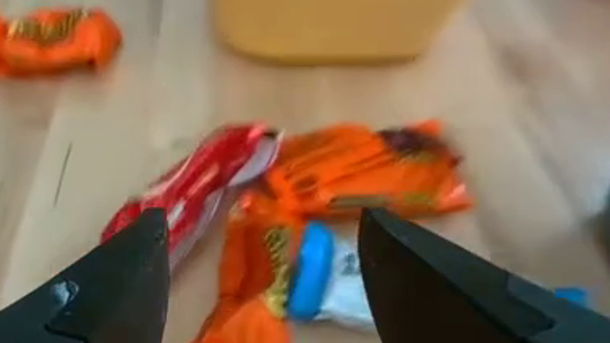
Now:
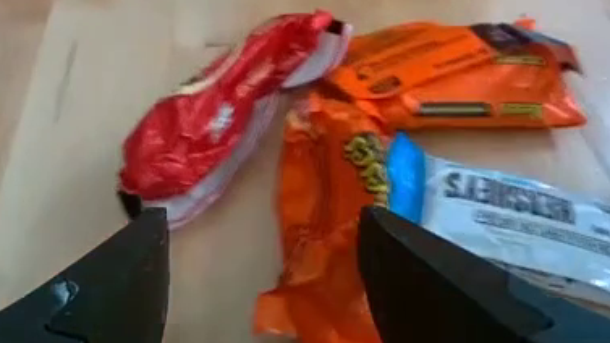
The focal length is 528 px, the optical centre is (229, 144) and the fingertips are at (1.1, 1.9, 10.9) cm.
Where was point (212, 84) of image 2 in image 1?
[169, 185]
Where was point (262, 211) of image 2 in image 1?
[209, 283]
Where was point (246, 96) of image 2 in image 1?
[197, 193]
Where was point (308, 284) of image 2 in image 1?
[224, 338]
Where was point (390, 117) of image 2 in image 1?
[308, 208]
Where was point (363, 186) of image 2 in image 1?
[274, 267]
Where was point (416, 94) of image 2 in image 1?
[330, 190]
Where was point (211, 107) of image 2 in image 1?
[168, 203]
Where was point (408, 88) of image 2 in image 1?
[324, 184]
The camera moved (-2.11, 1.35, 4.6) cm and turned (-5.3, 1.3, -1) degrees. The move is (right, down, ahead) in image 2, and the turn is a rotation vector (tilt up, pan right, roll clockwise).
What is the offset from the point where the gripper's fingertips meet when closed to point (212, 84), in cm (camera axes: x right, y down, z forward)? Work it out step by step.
In image 1: (169, 185)
Lens distortion: small
With the camera's turn undone = (169, 185) rotated by (5.3, -1.3, 1) degrees = (157, 135)
Parallax in x = 157 - 212 = -55 px
Pixels from centre = 157 - 229 = -72 px
Depth = (focal length * move right - pixels from centre * move ahead) / parallax = (528 * (-2.11) - (-72) * 4.6) / (-55) = (-1114.08 - (-331.2)) / (-55) = -782.88 / (-55) = 14.2 cm
Right of the camera = (x - centre x) * depth / focal length = (212 - 229) * 14.2 / 528 = -0.5 cm
Down from the camera = (y - centre y) * depth / focal length = (84 - 144) * 14.2 / 528 = -1.6 cm
Offset = (right, down, depth) - fingertips = (-0.5, -1.6, 14.2) - (1.1, 1.9, 10.9) = (-1.6, -3.5, 3.3) cm
Is that point where the fingertips would close? no
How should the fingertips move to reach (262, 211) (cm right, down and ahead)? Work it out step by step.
In image 1: (209, 283)
Lens distortion: small
With the camera's turn undone = (209, 283) rotated by (5.3, -1.3, 1) degrees = (196, 232)
Parallax in x = 196 - 262 = -66 px
Pixels from centre = 196 - 229 = -33 px
Depth = (focal length * move right - pixels from centre * move ahead) / parallax = (528 * (-2.11) - (-33) * 4.6) / (-66) = (-1114.08 - (-151.8)) / (-66) = -962.28 / (-66) = 14.6 cm
Right of the camera = (x - centre x) * depth / focal length = (262 - 229) * 14.6 / 528 = 0.9 cm
Down from the camera = (y - centre y) * depth / focal length = (211 - 144) * 14.6 / 528 = 1.9 cm
Offset = (right, down, depth) - fingertips = (0.9, 1.9, 14.6) - (1.1, 1.9, 10.9) = (-0.2, 0.0, 3.7) cm
Is that point where the fingertips would close? no
